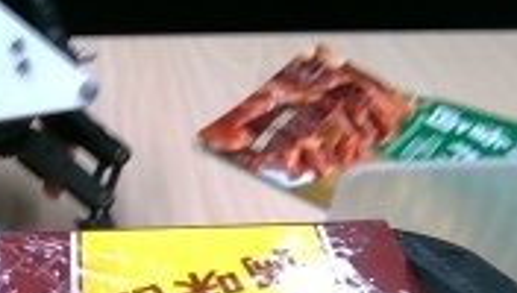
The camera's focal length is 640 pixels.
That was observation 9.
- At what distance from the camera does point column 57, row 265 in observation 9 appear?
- 7.5 cm
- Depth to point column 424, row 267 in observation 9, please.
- 8.6 cm
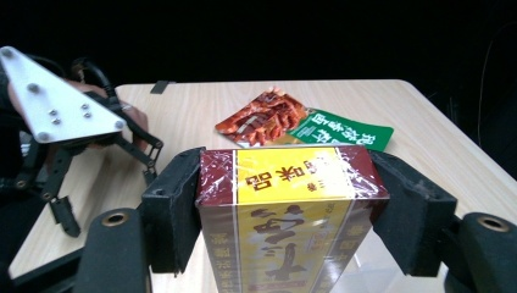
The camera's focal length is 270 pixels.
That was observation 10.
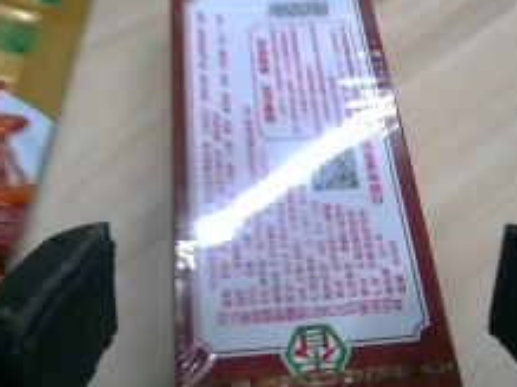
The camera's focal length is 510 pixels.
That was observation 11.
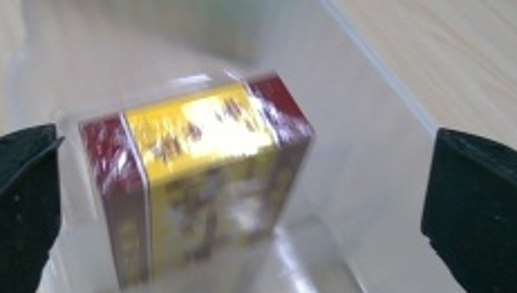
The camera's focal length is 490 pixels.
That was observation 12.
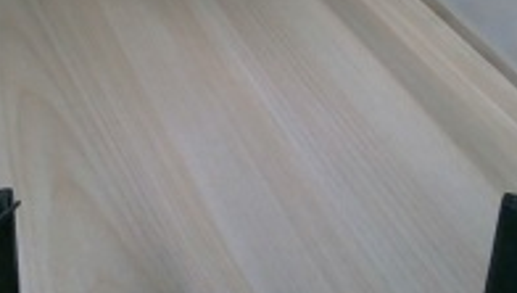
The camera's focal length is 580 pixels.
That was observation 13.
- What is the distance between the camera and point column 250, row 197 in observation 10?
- 7.3 cm
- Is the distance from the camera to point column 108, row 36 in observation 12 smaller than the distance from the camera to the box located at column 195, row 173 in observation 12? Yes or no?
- No
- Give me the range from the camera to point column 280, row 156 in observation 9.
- 40.9 cm
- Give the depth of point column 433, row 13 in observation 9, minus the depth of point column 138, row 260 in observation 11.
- 67.2 cm
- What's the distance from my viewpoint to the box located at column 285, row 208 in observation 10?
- 7.5 cm
